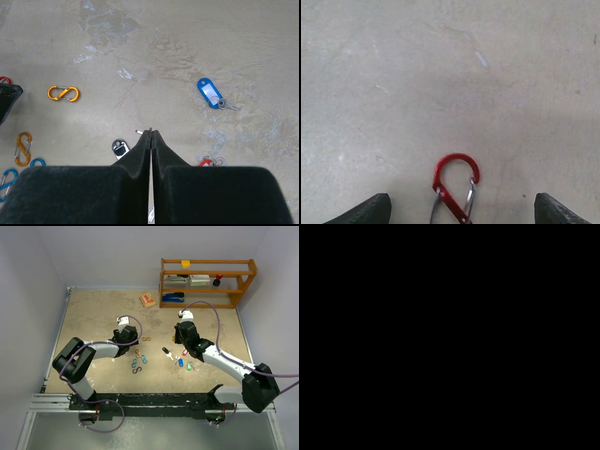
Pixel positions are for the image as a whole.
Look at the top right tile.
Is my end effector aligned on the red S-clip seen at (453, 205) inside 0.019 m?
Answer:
Yes
